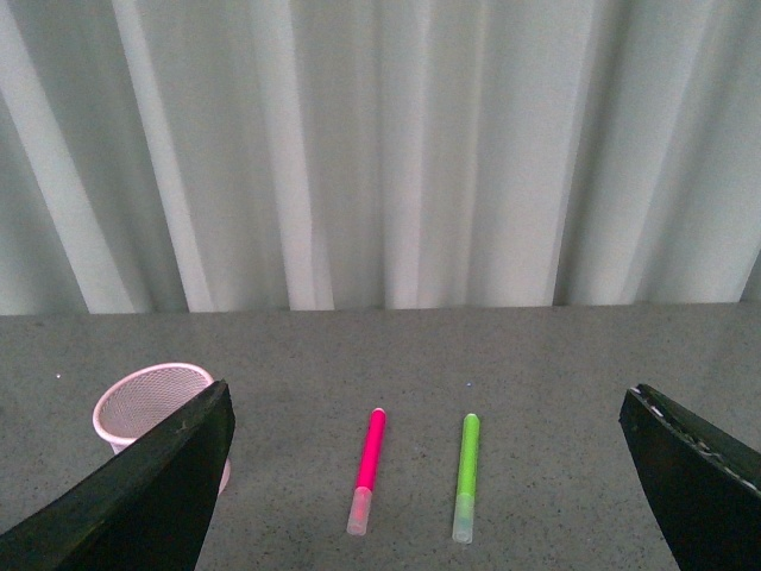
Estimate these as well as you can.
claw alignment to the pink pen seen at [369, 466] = left 1.9 cm, down 27.7 cm
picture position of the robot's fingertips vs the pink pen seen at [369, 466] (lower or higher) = higher
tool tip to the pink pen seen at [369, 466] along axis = 21.1 cm
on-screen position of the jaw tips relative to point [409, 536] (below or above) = above
